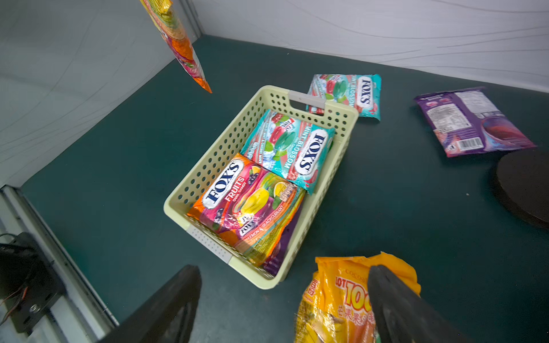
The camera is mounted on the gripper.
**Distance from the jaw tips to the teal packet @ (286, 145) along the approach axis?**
28.8 cm.

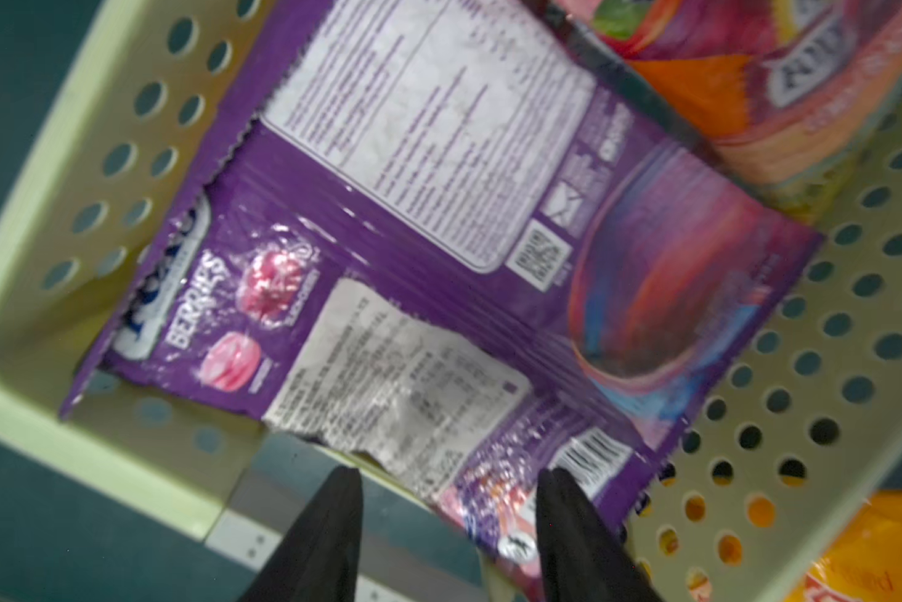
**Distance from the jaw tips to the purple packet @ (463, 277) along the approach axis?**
2.8 cm.

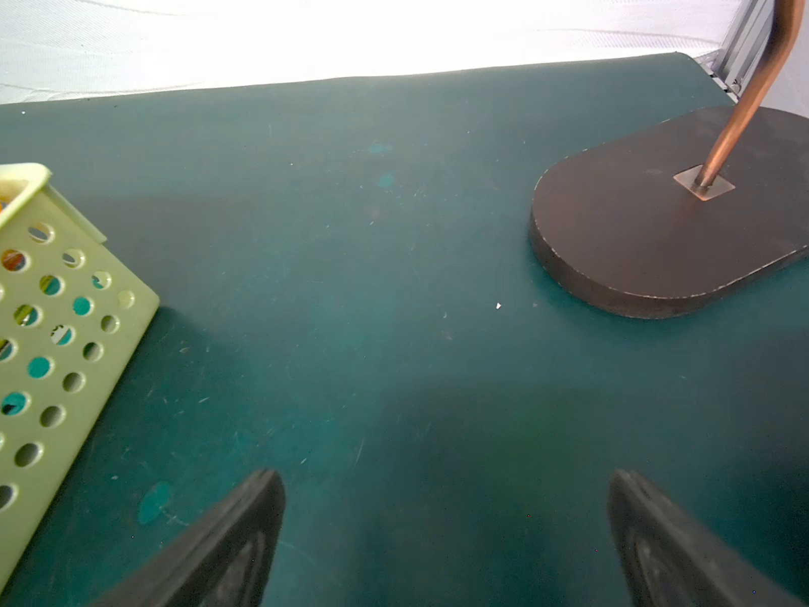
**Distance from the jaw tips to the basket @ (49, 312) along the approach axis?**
6.4 cm.

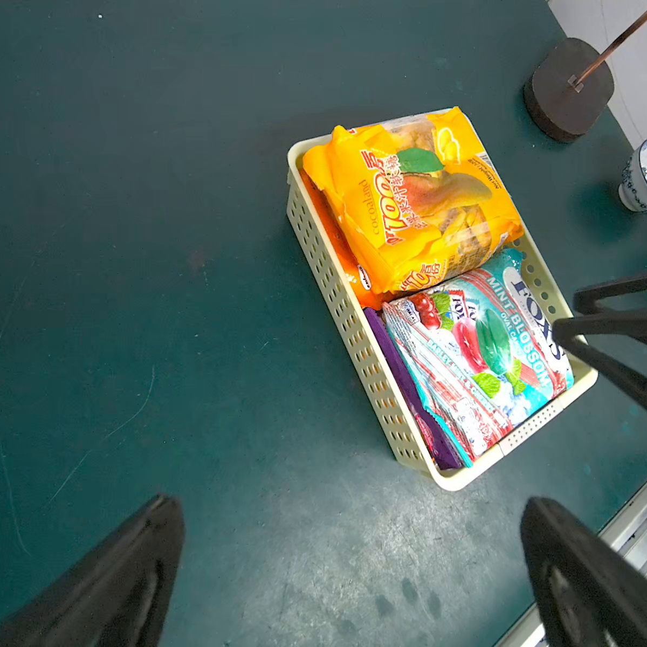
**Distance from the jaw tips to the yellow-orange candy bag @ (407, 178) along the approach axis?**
24.6 cm.

